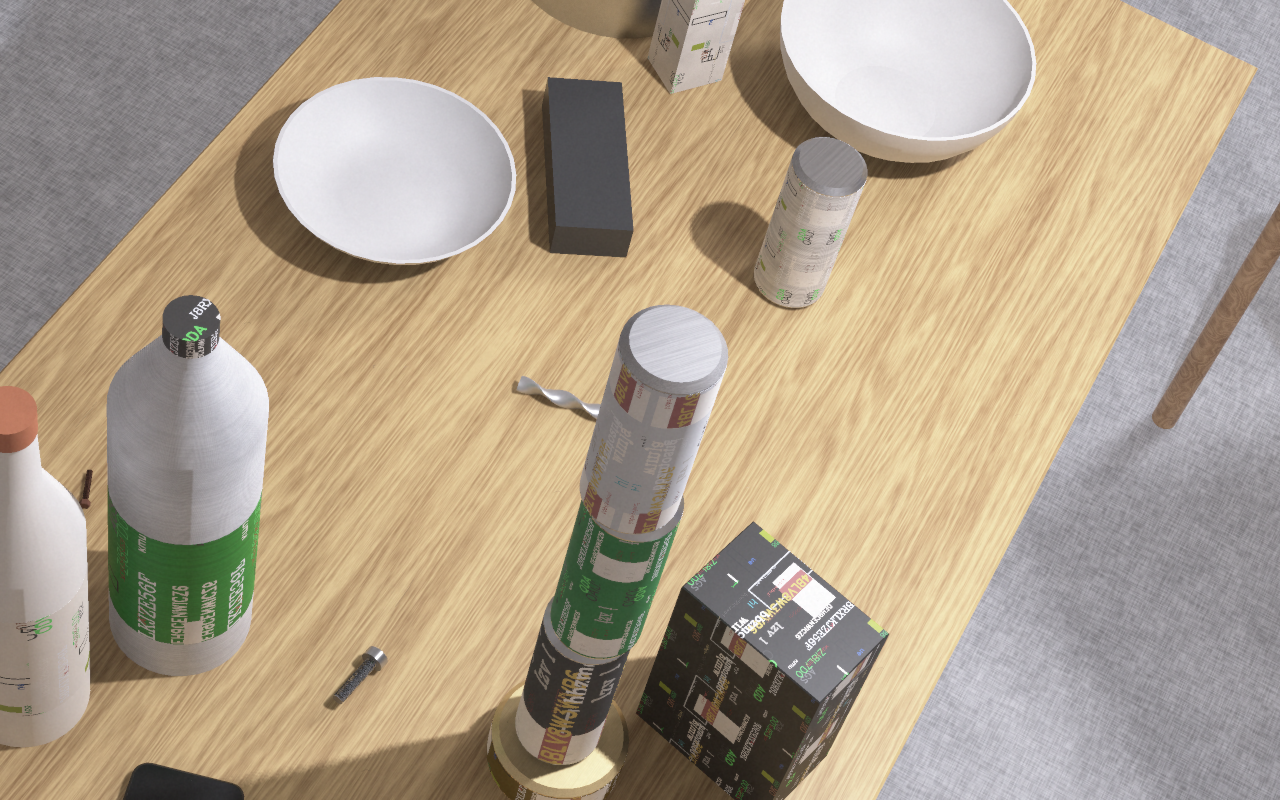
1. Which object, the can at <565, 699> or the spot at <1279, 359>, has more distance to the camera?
That would be the spot at <1279, 359>.
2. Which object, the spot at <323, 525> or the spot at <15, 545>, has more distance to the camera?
That would be the spot at <323, 525>.
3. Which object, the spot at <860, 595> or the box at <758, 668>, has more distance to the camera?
That would be the spot at <860, 595>.
